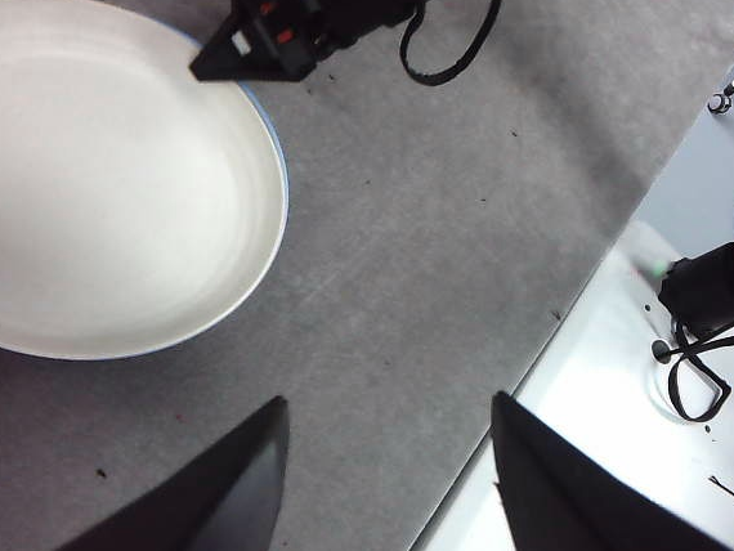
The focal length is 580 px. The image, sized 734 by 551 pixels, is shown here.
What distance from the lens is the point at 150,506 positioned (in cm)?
8.2

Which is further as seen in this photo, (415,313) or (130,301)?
(415,313)

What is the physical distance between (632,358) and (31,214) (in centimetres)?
42.0

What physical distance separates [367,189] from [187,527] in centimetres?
35.0

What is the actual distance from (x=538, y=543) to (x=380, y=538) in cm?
26.6

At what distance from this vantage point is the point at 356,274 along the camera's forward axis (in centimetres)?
38.7

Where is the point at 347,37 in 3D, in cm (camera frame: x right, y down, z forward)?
(-1.0, -12.6, 31.1)

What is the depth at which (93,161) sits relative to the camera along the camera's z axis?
0.316 metres

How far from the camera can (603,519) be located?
7.4cm

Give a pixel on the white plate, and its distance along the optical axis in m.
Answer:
(101, 193), 0.314 m

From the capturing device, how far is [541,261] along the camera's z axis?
457 mm

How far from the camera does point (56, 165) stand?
1.010ft

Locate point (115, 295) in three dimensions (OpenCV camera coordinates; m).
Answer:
(-0.126, 0.010, 0.301)

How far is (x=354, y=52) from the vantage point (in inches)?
17.75

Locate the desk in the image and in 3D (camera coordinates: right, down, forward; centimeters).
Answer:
[395, 246], at (2.0, -2.0, 40.7)

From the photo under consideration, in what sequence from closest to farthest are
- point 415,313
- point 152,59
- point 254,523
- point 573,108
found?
point 254,523 → point 152,59 → point 415,313 → point 573,108

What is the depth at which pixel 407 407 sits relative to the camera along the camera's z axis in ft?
1.211

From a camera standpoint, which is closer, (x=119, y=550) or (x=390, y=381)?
(x=119, y=550)

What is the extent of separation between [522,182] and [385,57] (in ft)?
0.490
